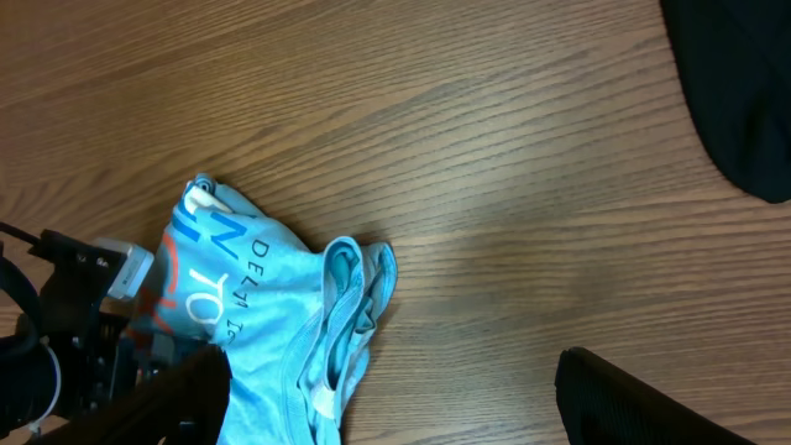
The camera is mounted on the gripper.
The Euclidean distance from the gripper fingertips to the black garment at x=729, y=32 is 33.2 centimeters.
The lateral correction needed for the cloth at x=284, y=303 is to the left.
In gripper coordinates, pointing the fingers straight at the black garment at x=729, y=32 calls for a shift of 22.8 centimeters to the right and 7.5 centimeters up.
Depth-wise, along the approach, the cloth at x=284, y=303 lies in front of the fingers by 18.2 centimeters.
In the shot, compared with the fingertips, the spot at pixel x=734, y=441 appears lower.
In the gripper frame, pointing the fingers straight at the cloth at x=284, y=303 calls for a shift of 8.4 centimeters to the left and 11.5 centimeters down.
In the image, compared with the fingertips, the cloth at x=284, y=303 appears higher.
